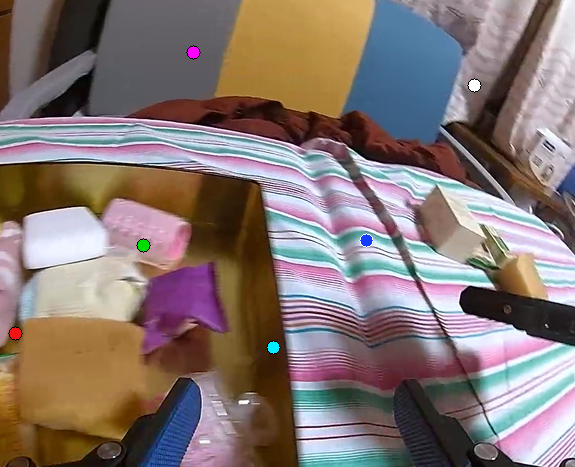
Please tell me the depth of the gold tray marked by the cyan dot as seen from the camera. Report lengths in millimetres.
173
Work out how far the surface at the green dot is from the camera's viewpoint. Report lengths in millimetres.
223
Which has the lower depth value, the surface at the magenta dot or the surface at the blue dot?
surface at the blue dot
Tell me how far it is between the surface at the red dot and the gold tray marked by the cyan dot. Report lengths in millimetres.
169
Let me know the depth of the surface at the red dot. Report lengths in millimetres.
158
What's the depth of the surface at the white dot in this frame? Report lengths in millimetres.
1154
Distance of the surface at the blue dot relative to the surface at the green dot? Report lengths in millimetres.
218
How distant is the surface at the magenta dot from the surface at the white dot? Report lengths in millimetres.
1073
